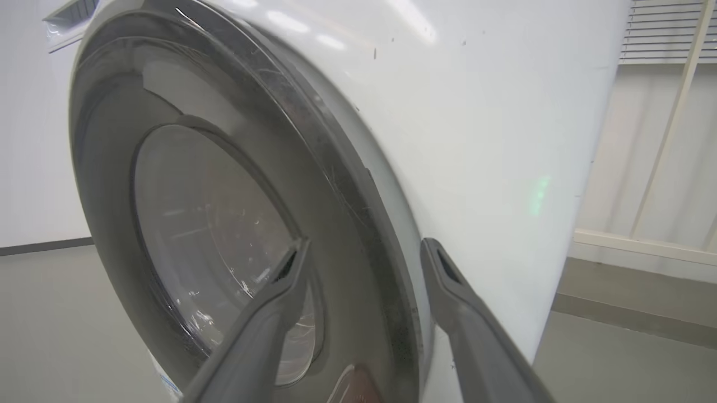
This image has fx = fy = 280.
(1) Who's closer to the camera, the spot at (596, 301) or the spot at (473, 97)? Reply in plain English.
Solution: Between the spot at (473, 97) and the spot at (596, 301), the nearer to the camera turns out to be the spot at (473, 97).
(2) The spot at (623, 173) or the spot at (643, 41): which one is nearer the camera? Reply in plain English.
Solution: When the spot at (623, 173) and the spot at (643, 41) are compared by distance to the camera, the closer is the spot at (643, 41).
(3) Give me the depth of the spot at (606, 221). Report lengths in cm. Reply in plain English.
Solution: The spot at (606, 221) is at a depth of 84.1 cm.
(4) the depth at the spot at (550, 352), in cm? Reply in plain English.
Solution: The scene depth at the spot at (550, 352) is 69.4 cm.
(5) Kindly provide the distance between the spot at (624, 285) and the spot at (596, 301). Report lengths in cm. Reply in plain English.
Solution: Taking depth into account, the spot at (624, 285) and the spot at (596, 301) are 10.9 cm apart.
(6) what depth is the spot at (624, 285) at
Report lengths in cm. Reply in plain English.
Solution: Measured from the camera, the spot at (624, 285) is 81.9 cm away.
